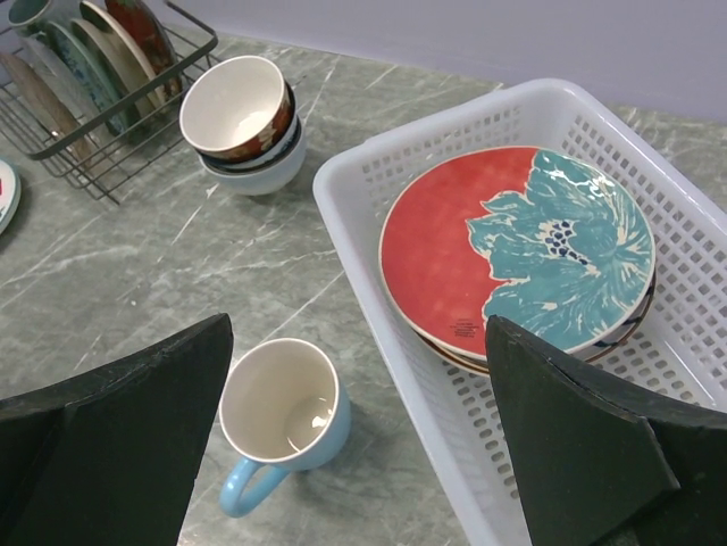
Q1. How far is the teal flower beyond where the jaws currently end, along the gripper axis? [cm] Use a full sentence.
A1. The axial distance from the jaws to the teal flower is 17.3 centimeters.

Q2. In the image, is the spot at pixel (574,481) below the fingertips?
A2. Yes.

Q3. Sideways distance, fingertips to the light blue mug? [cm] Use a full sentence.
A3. The off-center distance of the light blue mug from the gripper centerline is 6.8 centimeters left.

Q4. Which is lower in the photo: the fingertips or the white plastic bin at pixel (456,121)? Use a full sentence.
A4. The fingertips are lower in the photo.

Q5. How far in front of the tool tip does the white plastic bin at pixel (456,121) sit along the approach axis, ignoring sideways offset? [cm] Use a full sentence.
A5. The gripper's remaining advance to be level with the white plastic bin is 28.6 centimeters.

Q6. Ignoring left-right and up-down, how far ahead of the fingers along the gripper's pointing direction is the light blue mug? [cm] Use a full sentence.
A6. To be level with the light blue mug, the gripper must still advance 6.0 centimeters.

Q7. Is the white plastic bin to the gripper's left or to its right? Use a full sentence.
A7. Measured against the claw, the white plastic bin lies right.

